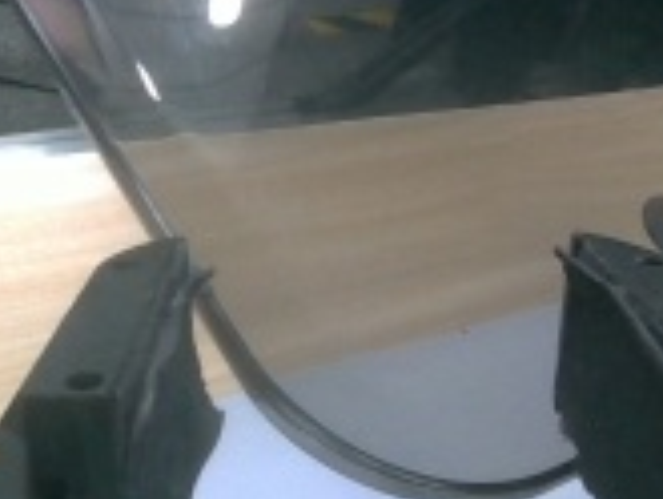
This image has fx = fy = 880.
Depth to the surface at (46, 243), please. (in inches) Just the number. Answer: 9.3
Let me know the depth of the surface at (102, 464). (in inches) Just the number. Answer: 2.7
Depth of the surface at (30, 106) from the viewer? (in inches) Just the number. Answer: 47.1
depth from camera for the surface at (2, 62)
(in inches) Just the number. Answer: 48.6
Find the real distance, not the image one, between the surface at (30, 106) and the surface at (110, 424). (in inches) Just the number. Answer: 47.9
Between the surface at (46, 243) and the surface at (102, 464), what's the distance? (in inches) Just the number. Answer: 7.0
